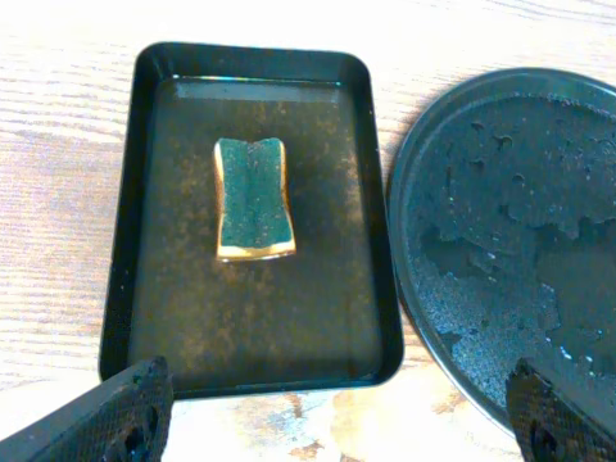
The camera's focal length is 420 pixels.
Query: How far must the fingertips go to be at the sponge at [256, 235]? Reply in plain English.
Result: Estimated at 212 mm.
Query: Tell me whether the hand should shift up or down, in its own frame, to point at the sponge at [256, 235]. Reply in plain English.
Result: It's down.
